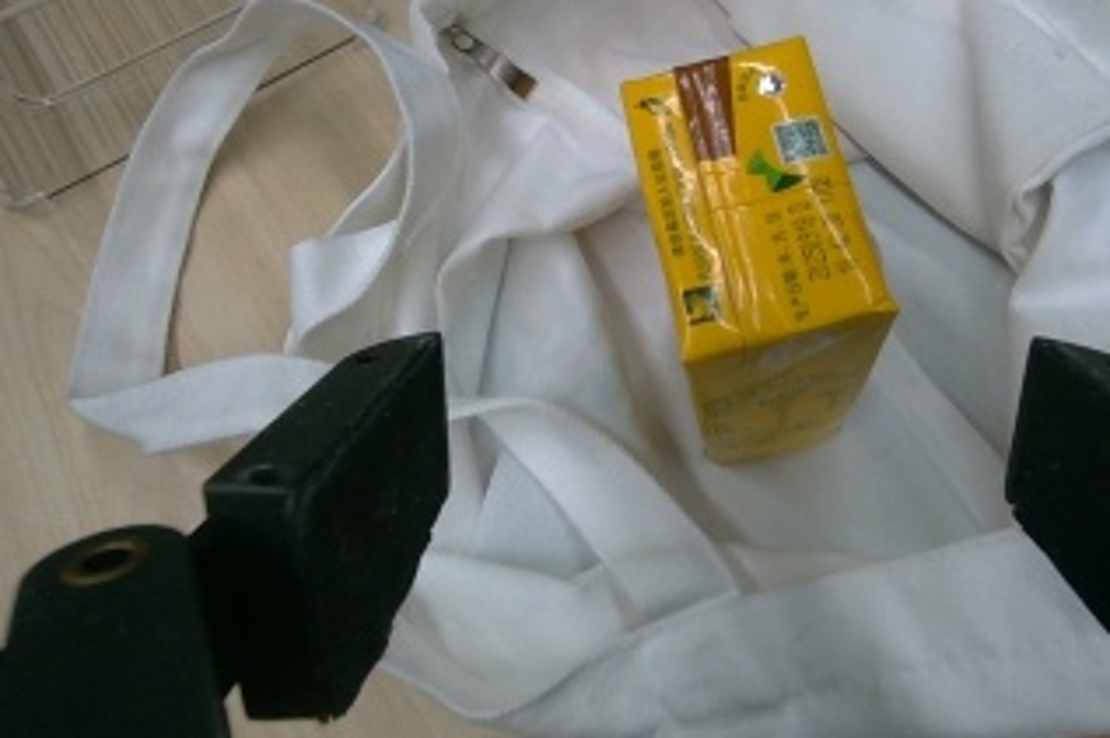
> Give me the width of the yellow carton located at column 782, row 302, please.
That'd be about 3.7cm.
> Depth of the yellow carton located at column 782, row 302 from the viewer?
Roughly 13.8cm from the viewpoint.
